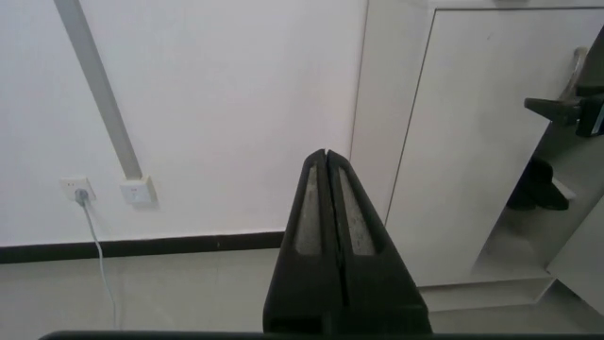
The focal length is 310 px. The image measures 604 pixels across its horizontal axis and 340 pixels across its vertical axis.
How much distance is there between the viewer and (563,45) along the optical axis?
0.378 metres

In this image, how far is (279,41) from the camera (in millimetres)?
563

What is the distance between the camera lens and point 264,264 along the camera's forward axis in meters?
0.803

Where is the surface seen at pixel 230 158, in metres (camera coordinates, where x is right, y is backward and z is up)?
(-0.152, -0.679, 0.037)

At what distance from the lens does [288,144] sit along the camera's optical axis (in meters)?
0.676

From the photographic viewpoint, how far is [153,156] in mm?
654

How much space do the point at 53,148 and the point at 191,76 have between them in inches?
13.03

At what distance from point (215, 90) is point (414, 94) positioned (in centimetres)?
38.0

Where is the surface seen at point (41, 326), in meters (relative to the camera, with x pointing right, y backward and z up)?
(-0.577, -0.674, -0.339)

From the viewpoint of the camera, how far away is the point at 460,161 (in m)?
0.465

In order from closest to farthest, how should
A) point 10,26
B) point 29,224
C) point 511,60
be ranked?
point 511,60, point 10,26, point 29,224

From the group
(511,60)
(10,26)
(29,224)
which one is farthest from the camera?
(29,224)

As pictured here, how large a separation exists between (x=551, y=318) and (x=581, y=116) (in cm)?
73.5

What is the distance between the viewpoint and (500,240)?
75.7cm

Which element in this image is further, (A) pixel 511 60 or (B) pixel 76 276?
(B) pixel 76 276

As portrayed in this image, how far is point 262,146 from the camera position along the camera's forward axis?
2.210 feet

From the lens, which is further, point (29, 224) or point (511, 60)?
point (29, 224)

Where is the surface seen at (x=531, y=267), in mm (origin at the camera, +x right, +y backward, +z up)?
(551, -706, -220)

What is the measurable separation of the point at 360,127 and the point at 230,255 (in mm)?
485

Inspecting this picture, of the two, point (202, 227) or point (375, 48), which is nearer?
point (375, 48)

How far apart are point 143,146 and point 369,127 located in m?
0.464

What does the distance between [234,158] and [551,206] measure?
25.88 inches

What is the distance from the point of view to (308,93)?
0.620m
